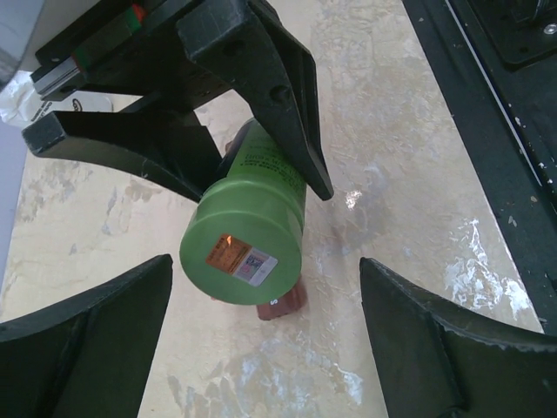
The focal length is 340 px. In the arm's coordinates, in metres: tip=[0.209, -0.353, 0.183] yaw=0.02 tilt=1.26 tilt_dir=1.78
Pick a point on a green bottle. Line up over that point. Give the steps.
Green bottle: at (240, 248)
Where the gripper would land: (265, 267)
Gap right in the image ≈ 0.001 m
Gap up in the image ≈ 0.004 m
Image right, in the arm's axes = (cos(yaw), sin(yaw)) = (cos(0.02), sin(0.02)) = (1.000, 0.020)
Image up, in the arm's axes = (-sin(yaw), cos(yaw)) = (-0.020, 1.000)
Move = gap right × image right + gap up × image up = 0.001 × (1.000, 0.020) + 0.004 × (-0.020, 1.000) = (0.001, 0.004) m
Goal = tip + move = (0.209, -0.353) + (0.001, 0.004) = (0.210, -0.349) m
Distance to move = √(0.001² + 0.004²) = 0.004 m
Lined up before the move (within 0.02 m)? 0.004 < 0.02, so yes
